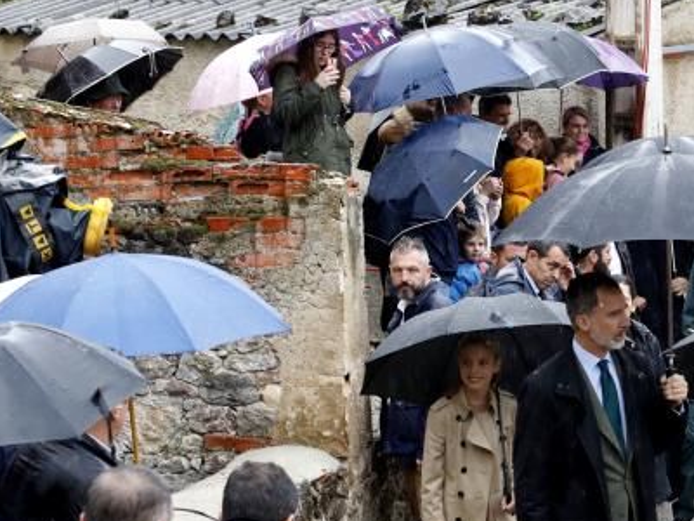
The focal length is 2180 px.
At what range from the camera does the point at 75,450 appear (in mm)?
6391

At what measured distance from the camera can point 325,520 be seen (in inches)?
386

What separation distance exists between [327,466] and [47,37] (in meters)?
6.24

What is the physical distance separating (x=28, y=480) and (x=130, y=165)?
157 inches

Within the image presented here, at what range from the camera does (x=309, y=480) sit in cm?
959

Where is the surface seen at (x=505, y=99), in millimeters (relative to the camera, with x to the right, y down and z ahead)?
(953, -966, 13098)

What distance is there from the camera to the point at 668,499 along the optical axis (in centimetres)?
1156

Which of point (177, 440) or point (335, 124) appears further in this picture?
point (335, 124)

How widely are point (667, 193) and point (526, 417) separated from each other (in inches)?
50.6

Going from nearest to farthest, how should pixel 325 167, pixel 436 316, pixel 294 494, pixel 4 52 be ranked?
pixel 294 494
pixel 436 316
pixel 325 167
pixel 4 52

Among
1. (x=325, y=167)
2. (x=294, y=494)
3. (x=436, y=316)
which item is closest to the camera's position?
(x=294, y=494)

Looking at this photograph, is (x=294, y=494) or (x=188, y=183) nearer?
(x=294, y=494)

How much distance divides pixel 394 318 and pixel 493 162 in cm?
169

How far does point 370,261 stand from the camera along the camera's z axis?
11695 mm

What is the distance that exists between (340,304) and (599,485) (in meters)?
2.72

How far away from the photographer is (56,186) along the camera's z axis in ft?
30.2

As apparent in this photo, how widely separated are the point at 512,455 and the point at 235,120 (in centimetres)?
698

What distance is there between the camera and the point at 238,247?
1013 centimetres

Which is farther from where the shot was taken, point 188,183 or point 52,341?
point 188,183

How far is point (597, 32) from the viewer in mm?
16470

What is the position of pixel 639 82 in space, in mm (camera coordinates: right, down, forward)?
(2051, -1251, 15222)

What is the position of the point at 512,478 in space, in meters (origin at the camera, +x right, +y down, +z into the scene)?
(0.63, 0.83, 8.26)

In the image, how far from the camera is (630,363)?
25.0 ft
